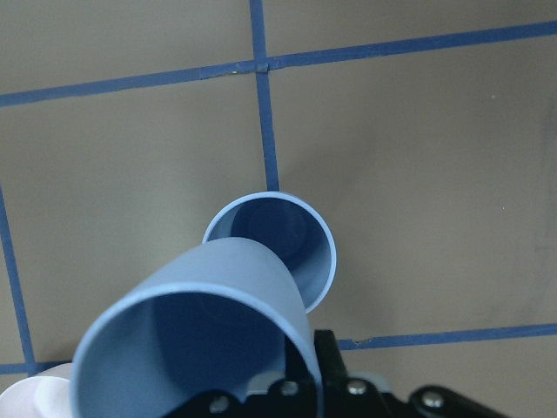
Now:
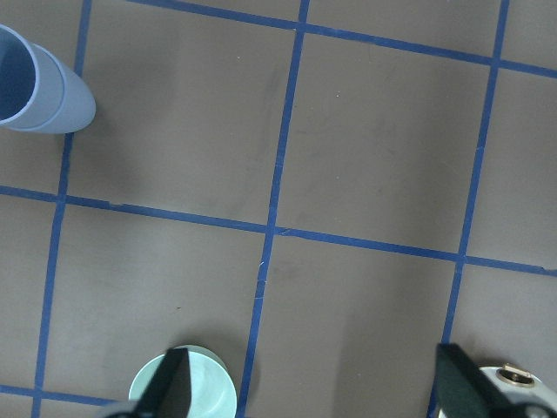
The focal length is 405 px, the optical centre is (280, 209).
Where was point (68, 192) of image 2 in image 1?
hidden
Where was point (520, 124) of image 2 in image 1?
out of view
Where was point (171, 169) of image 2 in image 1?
[426, 278]
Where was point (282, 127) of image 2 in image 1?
out of view
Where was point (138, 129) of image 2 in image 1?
[370, 236]
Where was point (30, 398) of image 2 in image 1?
out of view
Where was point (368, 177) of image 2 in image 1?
out of view
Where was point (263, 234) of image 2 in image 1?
out of view
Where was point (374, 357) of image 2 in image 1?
out of view
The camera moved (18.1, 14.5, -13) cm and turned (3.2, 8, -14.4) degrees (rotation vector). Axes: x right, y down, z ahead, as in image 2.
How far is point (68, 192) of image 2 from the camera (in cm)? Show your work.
In image 1: hidden, so can't triangulate
Depth ~ 47.0 cm
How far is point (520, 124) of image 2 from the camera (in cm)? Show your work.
In image 1: out of view, so can't triangulate
Depth ~ 48.8 cm
